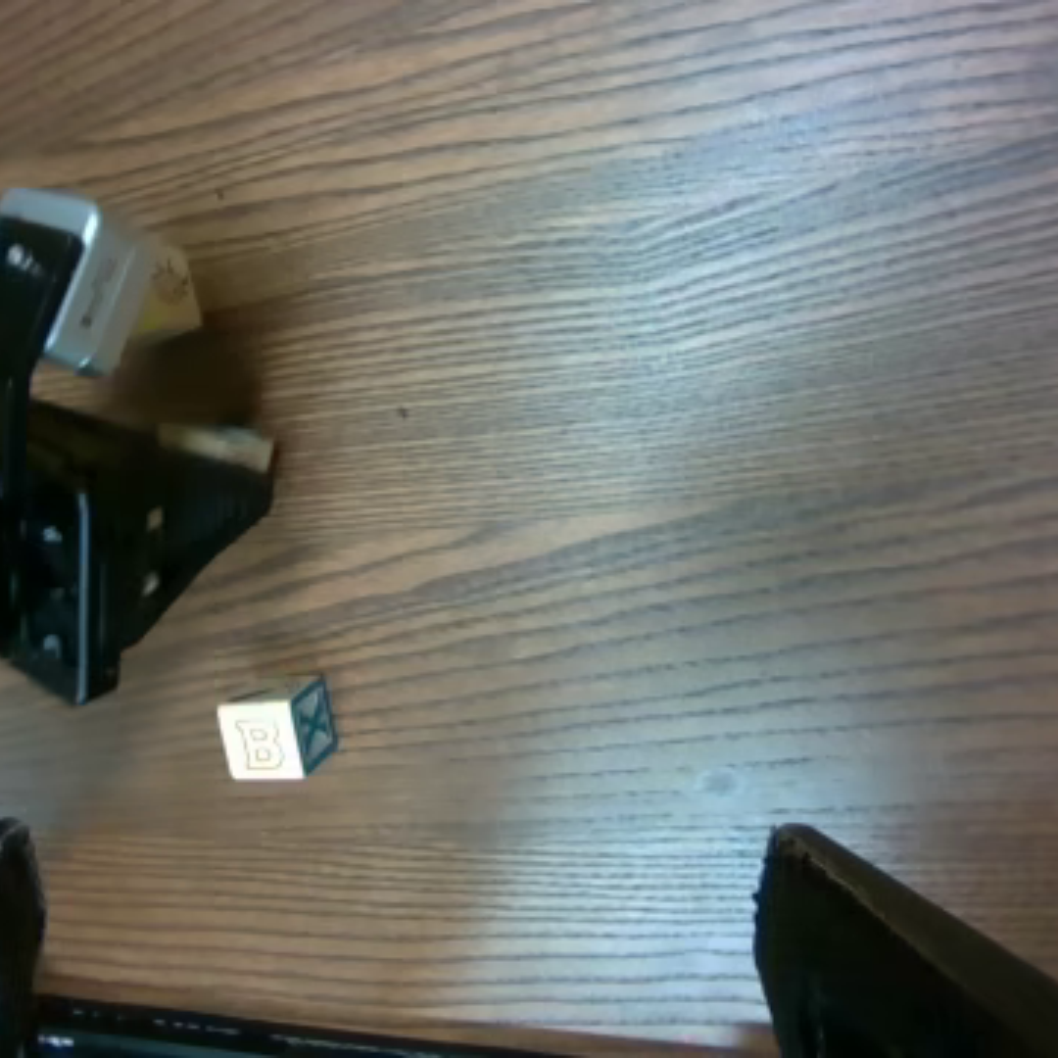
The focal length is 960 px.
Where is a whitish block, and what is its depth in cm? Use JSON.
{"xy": [274, 721], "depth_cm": 33.9}
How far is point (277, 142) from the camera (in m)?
0.33
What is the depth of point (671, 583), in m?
0.31
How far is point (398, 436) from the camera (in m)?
0.33
